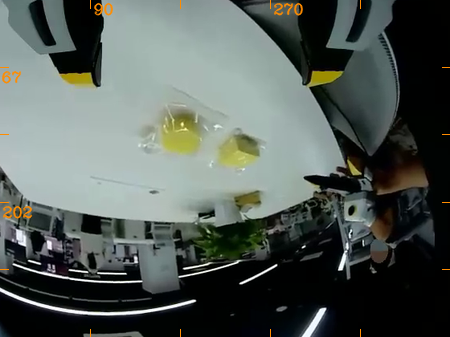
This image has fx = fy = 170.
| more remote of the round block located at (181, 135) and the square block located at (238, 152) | The square block |
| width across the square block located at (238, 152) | 10.0 centimeters |
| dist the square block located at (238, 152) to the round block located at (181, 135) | 14.0 centimeters |
